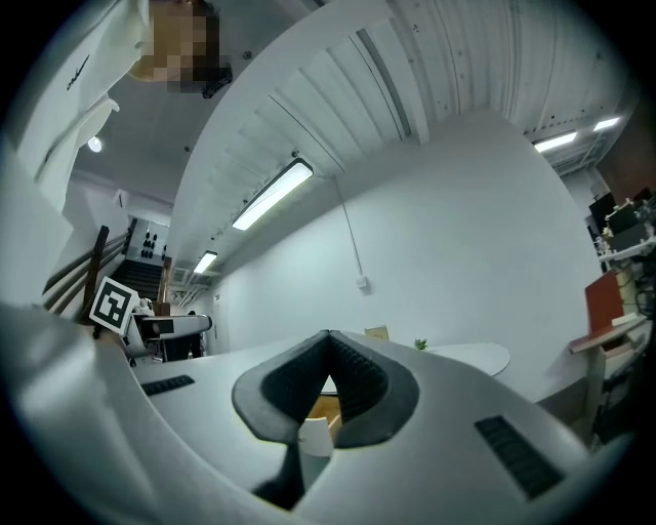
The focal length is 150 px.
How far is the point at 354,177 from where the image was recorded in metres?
1.591

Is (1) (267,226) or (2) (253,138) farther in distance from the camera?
(1) (267,226)

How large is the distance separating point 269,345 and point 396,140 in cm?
296.5

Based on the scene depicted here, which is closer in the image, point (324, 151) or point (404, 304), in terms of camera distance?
point (404, 304)

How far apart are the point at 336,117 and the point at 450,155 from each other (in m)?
1.062

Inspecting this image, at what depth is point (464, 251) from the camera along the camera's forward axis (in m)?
0.891

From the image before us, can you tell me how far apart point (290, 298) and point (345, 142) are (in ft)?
6.030

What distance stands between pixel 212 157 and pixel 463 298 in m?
2.467

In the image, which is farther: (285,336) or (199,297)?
(199,297)

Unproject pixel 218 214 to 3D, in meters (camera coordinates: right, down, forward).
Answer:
(-1.661, -0.631, 1.962)

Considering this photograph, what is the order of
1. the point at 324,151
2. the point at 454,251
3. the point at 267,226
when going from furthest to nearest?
the point at 267,226 → the point at 324,151 → the point at 454,251

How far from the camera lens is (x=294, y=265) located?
73.38 inches

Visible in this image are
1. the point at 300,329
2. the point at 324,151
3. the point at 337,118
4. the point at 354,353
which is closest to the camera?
the point at 354,353

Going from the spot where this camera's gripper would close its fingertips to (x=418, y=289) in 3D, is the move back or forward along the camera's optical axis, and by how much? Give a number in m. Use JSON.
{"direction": "forward", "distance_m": 0.931}

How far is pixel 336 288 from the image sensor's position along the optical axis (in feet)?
4.772

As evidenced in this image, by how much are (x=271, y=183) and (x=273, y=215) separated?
1046 millimetres

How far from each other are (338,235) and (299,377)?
1515 millimetres

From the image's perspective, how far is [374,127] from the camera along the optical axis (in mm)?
1207

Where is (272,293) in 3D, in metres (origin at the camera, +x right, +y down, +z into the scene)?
(-0.813, 0.504, 2.036)

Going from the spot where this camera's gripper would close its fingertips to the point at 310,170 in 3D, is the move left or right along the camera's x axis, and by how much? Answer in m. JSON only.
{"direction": "left", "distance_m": 0.168}

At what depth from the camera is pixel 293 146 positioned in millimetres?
1297

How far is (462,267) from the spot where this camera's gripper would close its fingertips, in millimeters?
1205

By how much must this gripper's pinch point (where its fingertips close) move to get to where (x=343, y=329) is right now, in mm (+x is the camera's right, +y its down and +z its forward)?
(125, 602, 1216)

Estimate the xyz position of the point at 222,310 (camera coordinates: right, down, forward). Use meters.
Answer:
(-2.553, 1.251, 3.127)

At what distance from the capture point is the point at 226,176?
4.690ft

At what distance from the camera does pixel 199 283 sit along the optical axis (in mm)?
3832

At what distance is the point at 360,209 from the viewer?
1.466 m
